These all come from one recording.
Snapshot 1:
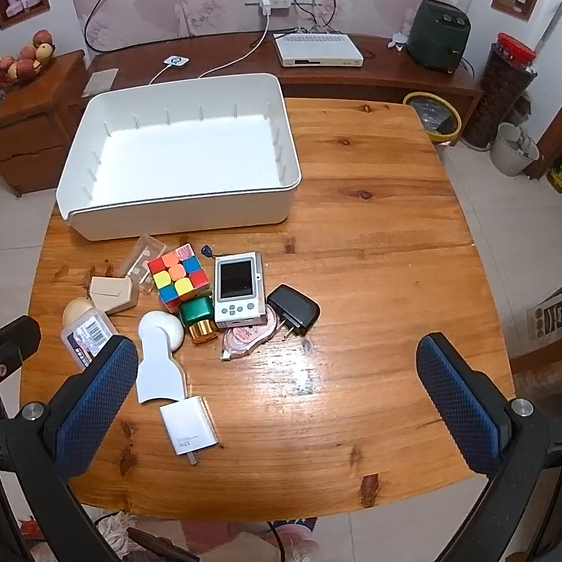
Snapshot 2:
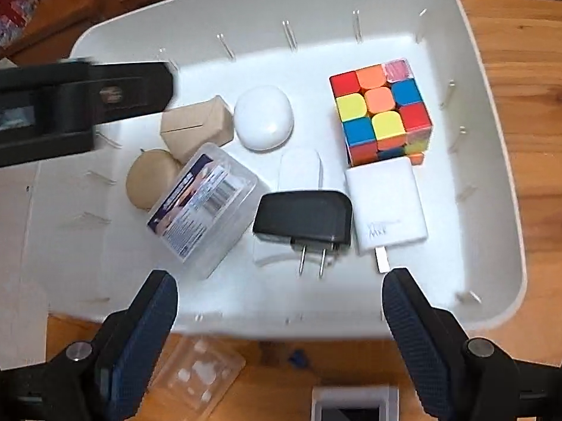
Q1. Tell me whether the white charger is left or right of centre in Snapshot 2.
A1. right

